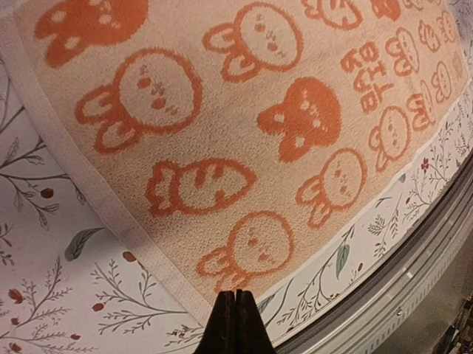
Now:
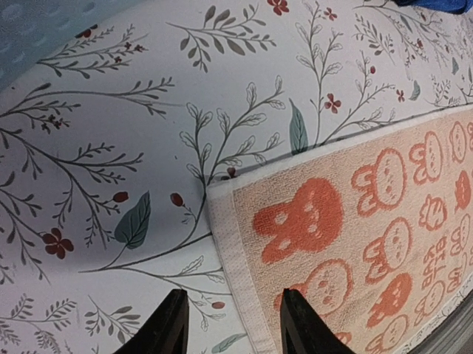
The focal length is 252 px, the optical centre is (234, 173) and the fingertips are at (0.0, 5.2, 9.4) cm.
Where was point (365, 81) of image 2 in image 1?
out of view
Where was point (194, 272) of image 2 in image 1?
[15, 158]
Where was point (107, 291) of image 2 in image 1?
out of view
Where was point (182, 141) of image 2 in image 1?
out of view
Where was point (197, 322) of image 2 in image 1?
[35, 219]
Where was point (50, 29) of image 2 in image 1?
out of view
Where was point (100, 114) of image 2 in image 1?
out of view
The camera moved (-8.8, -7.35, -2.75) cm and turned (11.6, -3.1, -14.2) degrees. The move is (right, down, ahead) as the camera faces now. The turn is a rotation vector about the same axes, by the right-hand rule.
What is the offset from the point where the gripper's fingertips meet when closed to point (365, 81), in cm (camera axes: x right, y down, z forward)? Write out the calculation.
Same point in image 1: out of view, so can't triangulate
Depth ≈ 16.8 cm
Right of the camera ≈ 10.1 cm
Down from the camera ≈ -7.1 cm
From the fingertips = (right, down, depth) - fingertips = (10.1, -7.1, 16.8) - (0.0, 5.2, 9.4) = (10.1, -12.3, 7.4) cm
Between the fingers? no
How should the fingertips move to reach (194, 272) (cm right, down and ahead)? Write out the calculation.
Same point in image 1: (15, 158)
Lens distortion: too large to triangulate
Depth ≈ 13.7 cm
Right of the camera ≈ -2.3 cm
Down from the camera ≈ 5.7 cm
From the fingertips = (right, down, depth) - fingertips = (-2.3, 5.7, 13.7) - (0.0, 5.2, 9.4) = (-2.3, 0.5, 4.3) cm
Between the fingers? no
